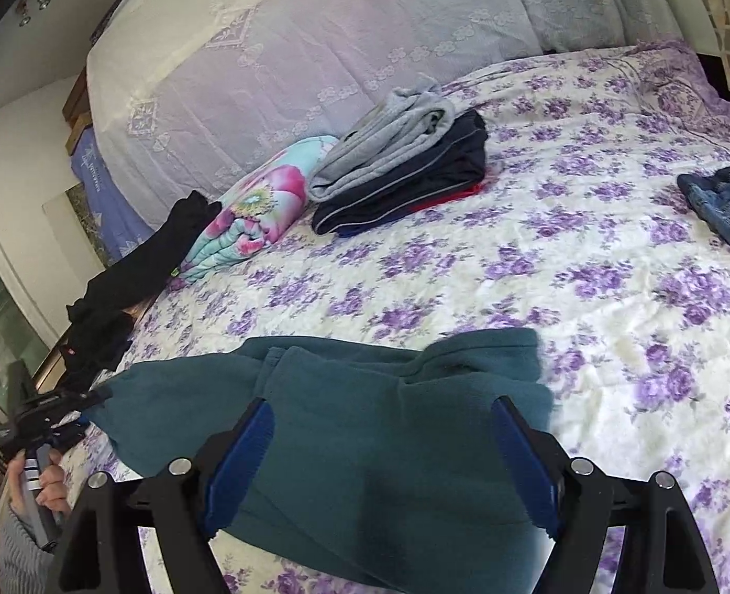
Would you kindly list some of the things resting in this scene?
Folded clothes, a floral sheet, a rolled blanket
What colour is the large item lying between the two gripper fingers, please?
It is a dark teal green.
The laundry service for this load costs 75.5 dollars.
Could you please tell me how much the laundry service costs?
75.5 dollars
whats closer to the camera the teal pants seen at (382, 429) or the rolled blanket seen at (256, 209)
The teal pants, I think.
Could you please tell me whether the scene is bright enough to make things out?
Yes, the scene is lit well enough to see things clearly.
